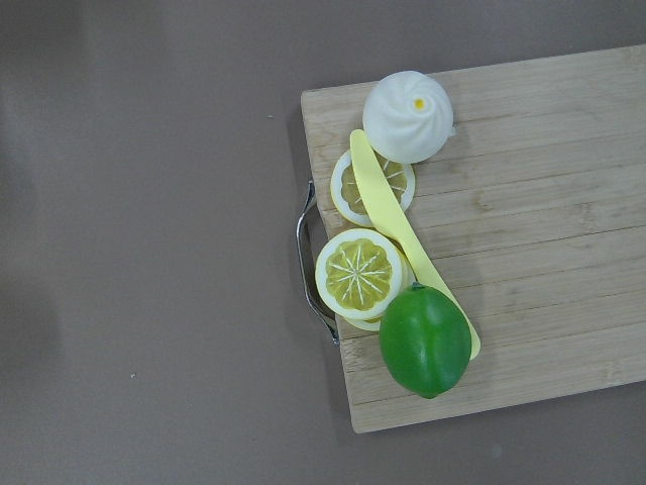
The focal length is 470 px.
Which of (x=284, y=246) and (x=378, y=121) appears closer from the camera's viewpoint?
(x=378, y=121)

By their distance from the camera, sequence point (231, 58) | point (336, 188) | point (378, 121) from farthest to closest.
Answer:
point (231, 58) > point (336, 188) > point (378, 121)

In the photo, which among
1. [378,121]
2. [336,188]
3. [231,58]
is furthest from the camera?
[231,58]

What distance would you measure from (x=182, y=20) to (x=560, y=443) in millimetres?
408

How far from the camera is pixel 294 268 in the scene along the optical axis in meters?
0.33

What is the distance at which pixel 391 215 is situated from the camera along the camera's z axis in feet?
1.03

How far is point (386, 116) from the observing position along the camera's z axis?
0.955 ft

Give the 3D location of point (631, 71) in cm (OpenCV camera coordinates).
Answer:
(22.2, -12.5, 33.6)

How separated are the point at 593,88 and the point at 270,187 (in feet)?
0.79

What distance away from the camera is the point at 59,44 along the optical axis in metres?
0.33

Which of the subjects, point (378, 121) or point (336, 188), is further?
point (336, 188)

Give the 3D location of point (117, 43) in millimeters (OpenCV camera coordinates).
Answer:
(-148, -144, 336)

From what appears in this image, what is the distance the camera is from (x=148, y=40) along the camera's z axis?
33.7 centimetres

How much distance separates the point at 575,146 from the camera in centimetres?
33.1

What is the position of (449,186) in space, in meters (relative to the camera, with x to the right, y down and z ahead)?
(0.087, -0.041, 0.325)

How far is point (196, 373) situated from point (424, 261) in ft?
0.57

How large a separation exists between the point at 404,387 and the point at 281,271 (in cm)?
11.4

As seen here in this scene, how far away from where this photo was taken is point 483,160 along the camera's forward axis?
1.074 ft

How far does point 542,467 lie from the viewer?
1.097ft

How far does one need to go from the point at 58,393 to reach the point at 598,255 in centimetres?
38.6

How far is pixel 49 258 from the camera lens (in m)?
0.33

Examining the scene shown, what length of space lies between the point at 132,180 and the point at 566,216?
1.004 ft
